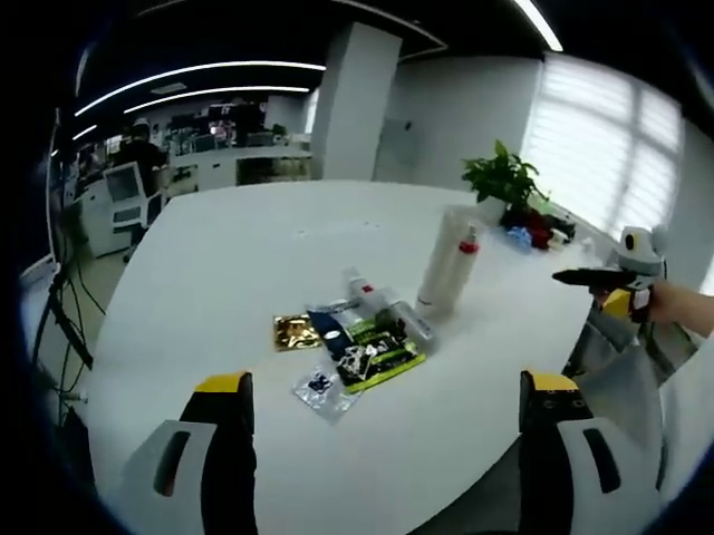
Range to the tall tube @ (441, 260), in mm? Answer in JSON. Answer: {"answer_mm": 322}
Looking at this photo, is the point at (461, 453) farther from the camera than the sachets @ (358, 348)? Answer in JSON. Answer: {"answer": false}
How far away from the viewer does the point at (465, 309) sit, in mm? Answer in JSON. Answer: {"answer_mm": 420}
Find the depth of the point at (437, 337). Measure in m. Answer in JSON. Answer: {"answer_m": 0.35}
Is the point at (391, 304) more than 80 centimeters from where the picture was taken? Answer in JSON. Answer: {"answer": false}
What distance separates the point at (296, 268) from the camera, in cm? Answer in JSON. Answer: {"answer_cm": 43}
